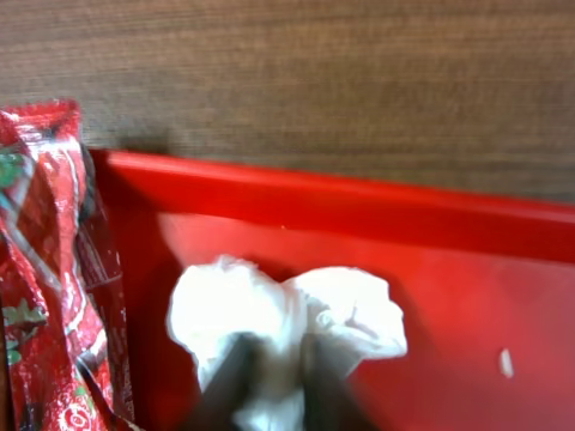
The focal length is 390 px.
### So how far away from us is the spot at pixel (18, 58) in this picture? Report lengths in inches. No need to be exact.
5 in.

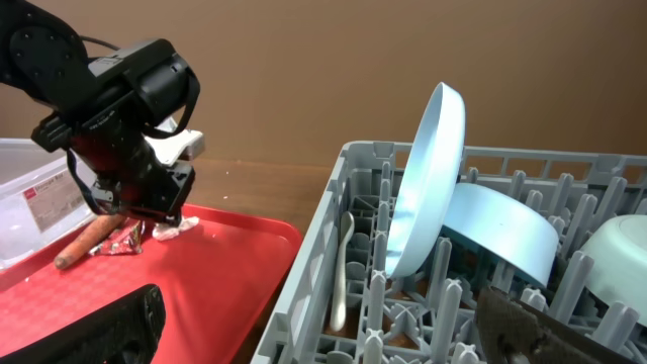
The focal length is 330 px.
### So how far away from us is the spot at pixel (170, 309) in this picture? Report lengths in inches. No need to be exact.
13 in.

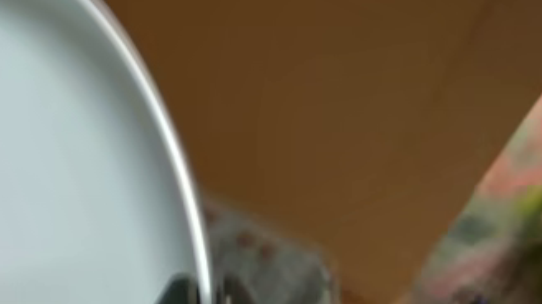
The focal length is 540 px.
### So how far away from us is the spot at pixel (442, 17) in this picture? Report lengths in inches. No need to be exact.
30 in.

